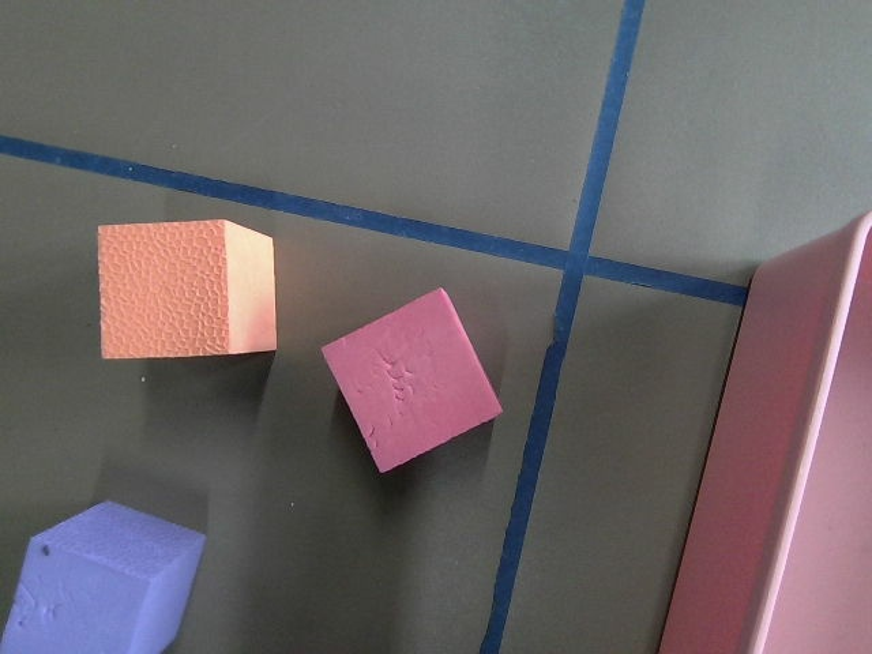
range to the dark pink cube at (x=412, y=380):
0.274 m
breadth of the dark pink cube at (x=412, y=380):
0.060 m
